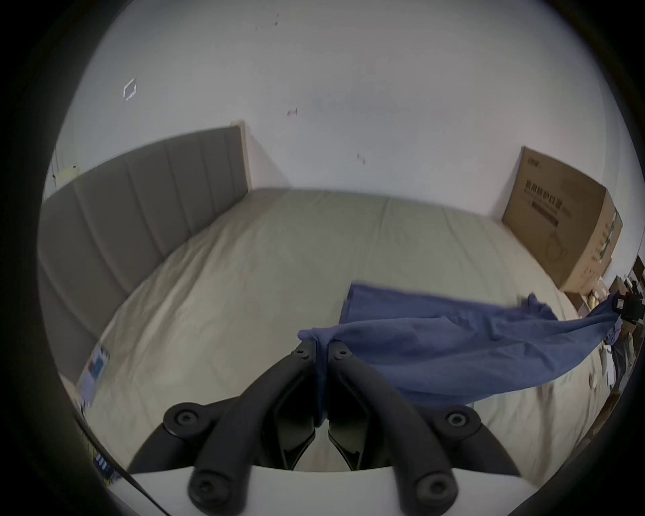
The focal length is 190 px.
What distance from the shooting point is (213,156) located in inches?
23.82

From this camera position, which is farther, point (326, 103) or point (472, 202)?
point (472, 202)

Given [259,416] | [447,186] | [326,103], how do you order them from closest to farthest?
[259,416], [326,103], [447,186]

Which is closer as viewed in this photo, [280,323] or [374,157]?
[280,323]

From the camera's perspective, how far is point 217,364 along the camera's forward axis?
0.820ft

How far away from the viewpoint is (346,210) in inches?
28.00

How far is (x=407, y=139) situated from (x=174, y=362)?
1094 millimetres

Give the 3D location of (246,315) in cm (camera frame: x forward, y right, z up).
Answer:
(33.3, -14.5, -10.8)

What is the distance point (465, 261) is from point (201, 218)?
0.913m

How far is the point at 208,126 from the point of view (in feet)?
2.545

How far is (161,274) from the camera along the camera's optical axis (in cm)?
40.8

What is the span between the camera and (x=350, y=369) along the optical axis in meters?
0.075

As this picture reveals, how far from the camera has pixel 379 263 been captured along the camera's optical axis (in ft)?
1.515

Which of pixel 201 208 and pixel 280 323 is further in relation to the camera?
pixel 201 208

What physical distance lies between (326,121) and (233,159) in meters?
0.464

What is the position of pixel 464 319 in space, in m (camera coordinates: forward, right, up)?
(0.307, 0.289, -0.125)

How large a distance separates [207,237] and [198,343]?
401 mm

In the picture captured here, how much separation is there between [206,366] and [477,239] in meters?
0.911

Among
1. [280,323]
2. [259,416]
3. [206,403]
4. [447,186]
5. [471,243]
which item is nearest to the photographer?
[259,416]

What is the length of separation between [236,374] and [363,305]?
25.6 centimetres

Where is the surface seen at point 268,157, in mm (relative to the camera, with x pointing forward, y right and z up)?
(875, -284, 524)

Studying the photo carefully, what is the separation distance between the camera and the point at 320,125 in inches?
29.36

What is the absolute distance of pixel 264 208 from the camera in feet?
2.404
